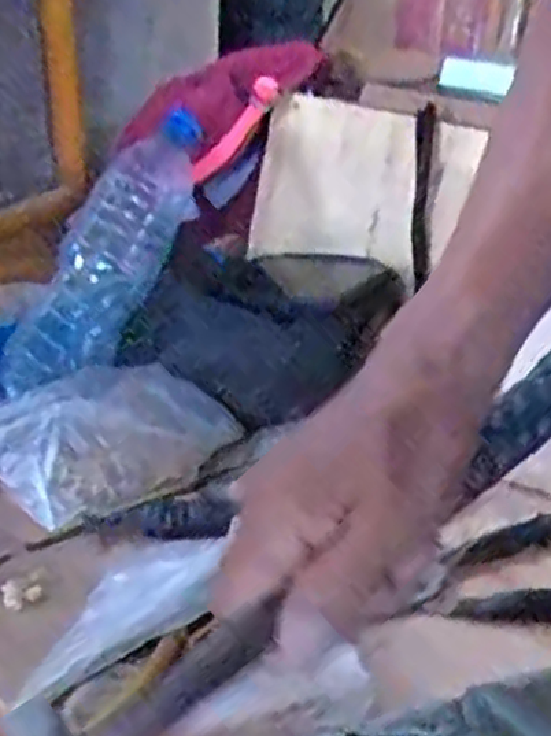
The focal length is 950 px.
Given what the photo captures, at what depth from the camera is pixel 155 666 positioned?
19.75 inches

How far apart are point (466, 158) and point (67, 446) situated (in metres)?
0.386

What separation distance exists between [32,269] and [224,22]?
1.039ft

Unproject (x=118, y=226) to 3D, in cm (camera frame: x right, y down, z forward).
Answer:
(-12.6, -11.2, 78.0)

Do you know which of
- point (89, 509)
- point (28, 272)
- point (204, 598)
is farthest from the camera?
point (28, 272)

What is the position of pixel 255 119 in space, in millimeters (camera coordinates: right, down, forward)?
(-18, -220, 884)

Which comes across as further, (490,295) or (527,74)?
(527,74)

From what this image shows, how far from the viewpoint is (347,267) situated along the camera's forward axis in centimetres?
79.6

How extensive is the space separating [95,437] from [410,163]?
332 millimetres

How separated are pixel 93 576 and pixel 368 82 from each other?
0.511 m

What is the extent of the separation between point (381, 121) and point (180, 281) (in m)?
0.217

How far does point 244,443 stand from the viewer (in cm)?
71.3

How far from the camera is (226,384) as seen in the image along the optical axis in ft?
2.468

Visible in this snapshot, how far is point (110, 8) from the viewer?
3.348ft

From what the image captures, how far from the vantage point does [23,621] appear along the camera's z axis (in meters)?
0.551

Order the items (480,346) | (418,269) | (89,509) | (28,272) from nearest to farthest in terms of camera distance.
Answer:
(480,346) < (89,509) < (418,269) < (28,272)

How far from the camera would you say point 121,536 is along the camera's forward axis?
629 millimetres

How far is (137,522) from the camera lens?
0.637 metres

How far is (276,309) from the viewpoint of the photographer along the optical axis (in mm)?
787

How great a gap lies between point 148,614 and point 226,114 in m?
0.522

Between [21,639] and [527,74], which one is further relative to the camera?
[21,639]

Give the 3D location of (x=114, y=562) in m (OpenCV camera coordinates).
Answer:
(-0.103, 0.124, 0.597)

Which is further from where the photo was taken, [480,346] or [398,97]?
[398,97]
